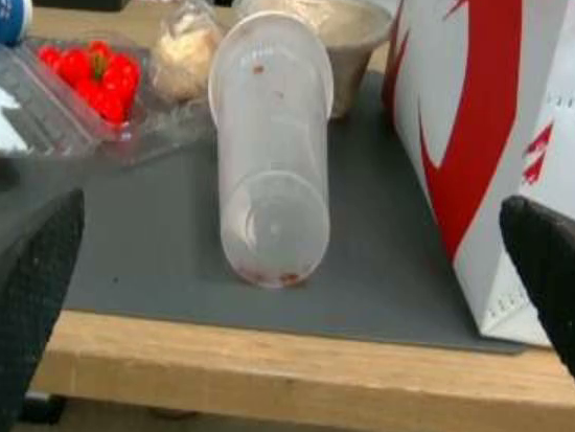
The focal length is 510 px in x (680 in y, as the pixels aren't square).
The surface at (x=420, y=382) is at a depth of 23.8 centimeters.
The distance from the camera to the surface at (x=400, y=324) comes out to 26.8 centimeters.
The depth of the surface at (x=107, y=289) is 26.4 centimeters.
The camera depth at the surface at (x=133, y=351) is 23.3 centimeters.
